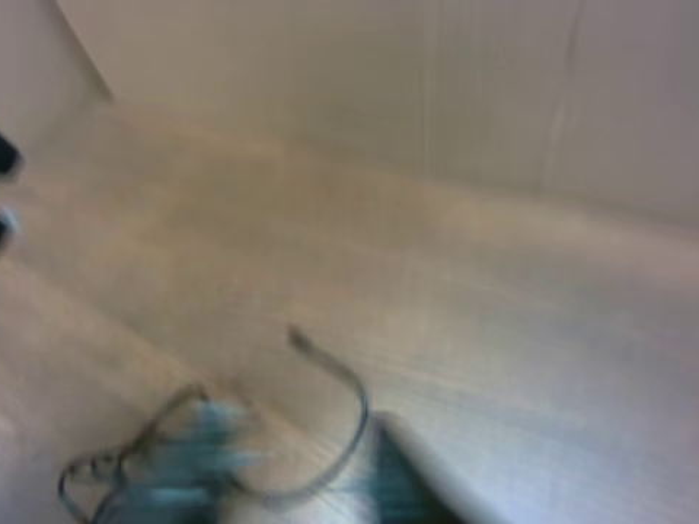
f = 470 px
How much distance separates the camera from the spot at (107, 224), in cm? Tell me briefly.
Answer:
Estimated at 71.2 centimetres.
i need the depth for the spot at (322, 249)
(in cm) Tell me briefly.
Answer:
Its depth is about 61.4 centimetres.
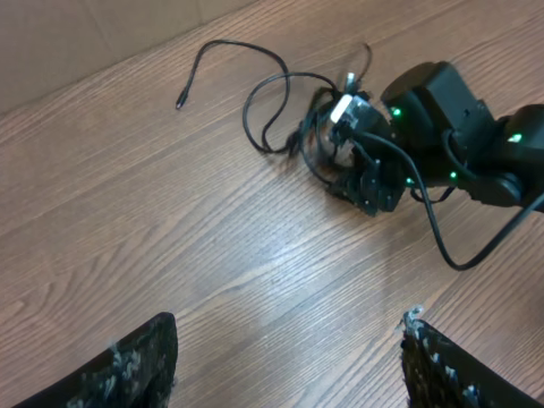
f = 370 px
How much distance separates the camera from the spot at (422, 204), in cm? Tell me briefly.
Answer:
Estimated at 53.0 centimetres.
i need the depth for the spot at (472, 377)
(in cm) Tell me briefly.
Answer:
Its depth is about 6.1 centimetres.
